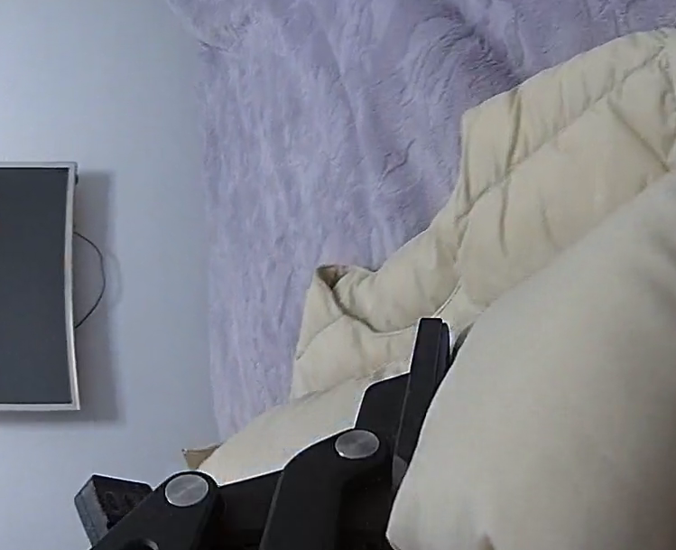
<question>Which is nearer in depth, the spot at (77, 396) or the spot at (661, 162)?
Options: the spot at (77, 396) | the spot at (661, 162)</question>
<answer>the spot at (661, 162)</answer>
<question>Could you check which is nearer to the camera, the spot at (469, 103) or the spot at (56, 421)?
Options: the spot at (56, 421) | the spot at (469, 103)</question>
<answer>the spot at (469, 103)</answer>
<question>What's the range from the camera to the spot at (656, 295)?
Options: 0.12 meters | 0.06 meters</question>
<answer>0.06 meters</answer>
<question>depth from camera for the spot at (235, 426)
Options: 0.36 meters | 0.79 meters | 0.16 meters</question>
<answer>0.79 meters</answer>
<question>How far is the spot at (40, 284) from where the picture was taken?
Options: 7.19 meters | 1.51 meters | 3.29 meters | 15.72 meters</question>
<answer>1.51 meters</answer>
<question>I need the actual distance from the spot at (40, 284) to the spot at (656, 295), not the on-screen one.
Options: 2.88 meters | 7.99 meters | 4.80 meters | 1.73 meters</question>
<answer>1.73 meters</answer>
